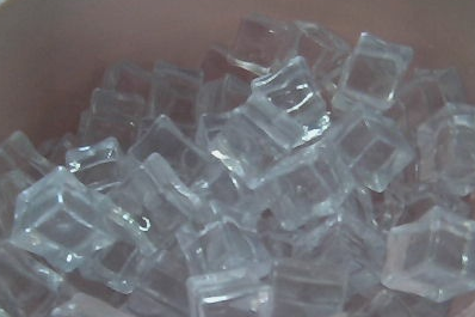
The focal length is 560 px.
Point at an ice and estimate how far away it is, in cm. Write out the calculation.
Pixel: (432, 274)
Opposite edges: (433, 299), (447, 210)
Size in the image = sqrt((447 - 433)^2 + (299 - 210)^2) = 90 px
True size ≈ 2.7 cm
Depth = focal length * true size / size in the image = 560 * 2.7 / 90 = 16.8 cm
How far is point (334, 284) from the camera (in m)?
0.166
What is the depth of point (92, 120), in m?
0.228
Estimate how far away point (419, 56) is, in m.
0.232
